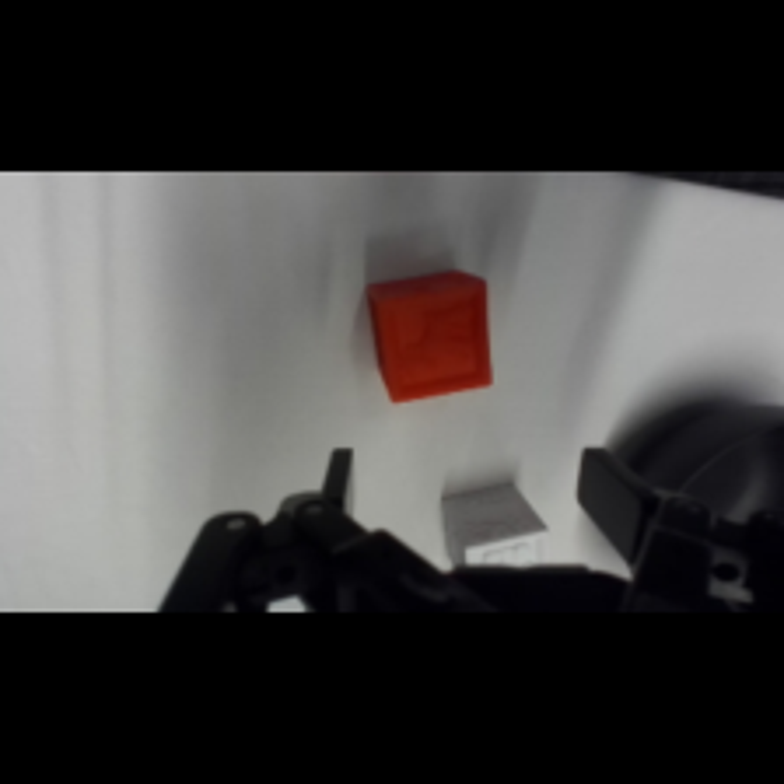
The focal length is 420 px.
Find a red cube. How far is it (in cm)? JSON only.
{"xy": [432, 334], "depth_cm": 21.0}
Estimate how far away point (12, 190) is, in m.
0.206
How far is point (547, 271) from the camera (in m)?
0.256
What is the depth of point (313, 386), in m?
0.261
